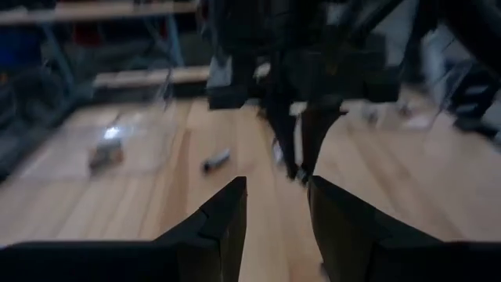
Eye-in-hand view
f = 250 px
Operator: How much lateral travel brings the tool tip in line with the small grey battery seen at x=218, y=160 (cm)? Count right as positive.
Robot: -6.1
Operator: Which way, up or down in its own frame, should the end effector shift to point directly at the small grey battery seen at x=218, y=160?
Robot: down
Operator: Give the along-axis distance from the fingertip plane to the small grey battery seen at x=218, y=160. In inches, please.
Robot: 9.5
